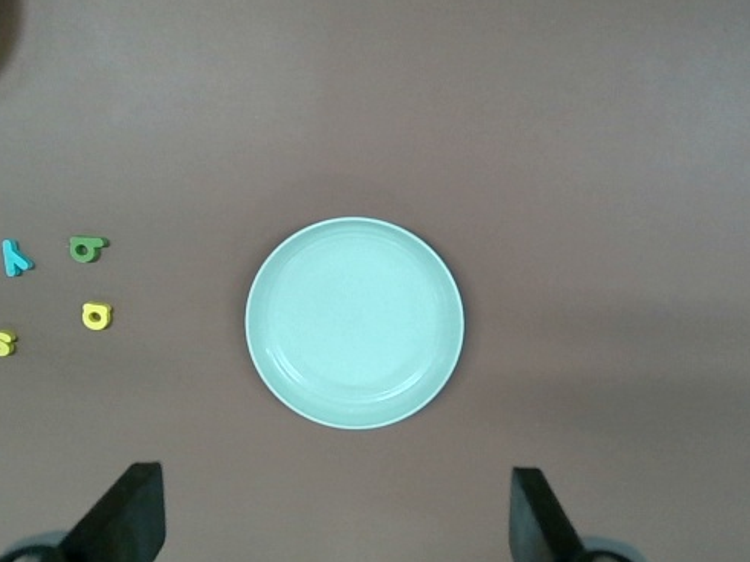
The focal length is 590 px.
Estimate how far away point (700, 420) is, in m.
0.56
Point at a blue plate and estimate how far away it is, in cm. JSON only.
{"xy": [355, 324], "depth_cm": 55.6}
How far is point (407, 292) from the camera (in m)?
0.55
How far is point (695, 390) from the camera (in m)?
0.56
